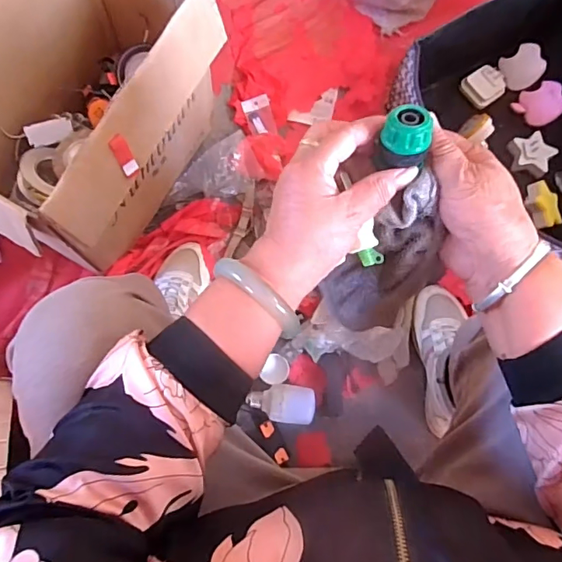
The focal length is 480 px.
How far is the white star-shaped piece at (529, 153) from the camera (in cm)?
83.6
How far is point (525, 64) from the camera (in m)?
0.851
